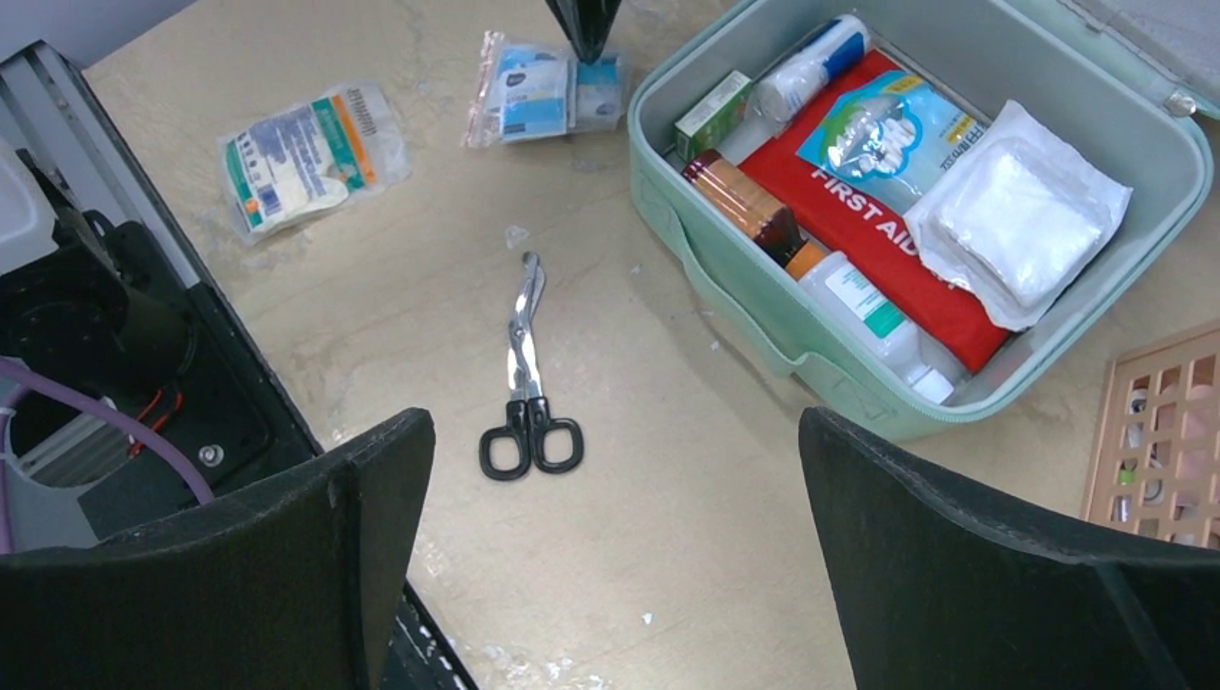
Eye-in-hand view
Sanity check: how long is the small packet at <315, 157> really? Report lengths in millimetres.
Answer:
126 millimetres
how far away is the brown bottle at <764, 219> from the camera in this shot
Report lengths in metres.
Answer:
0.356 metres
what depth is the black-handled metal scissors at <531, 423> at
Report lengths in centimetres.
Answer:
38.2 centimetres
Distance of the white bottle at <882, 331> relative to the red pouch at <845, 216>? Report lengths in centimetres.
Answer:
9.0 centimetres
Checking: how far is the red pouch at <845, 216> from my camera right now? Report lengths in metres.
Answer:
0.387 metres
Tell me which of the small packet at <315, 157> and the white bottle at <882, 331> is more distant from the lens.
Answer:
The small packet
